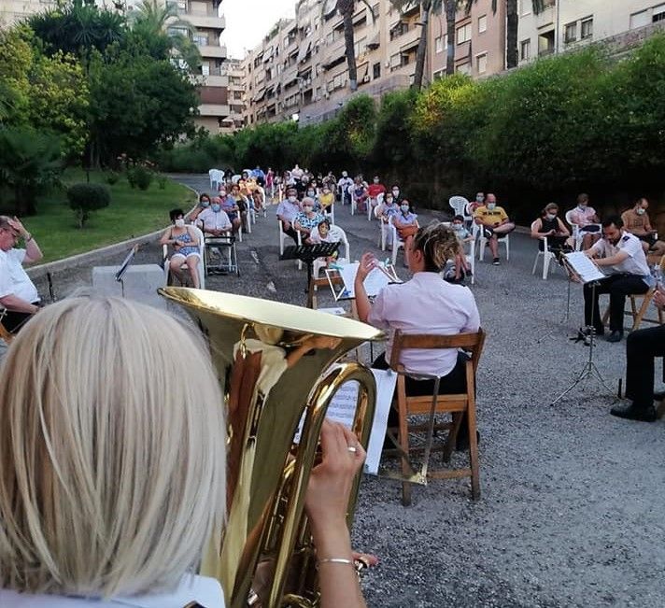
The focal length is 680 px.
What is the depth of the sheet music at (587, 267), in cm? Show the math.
Edges: (572, 252), (595, 281)
Real size ≈ 32.9 cm
Size in the image = √((595 − 572)² + (281 − 252)²) = 37 px
Distance from the camera = focal length × real size ÷ size in the image = 680 × 32.9 ÷ 37 = 604.6 cm
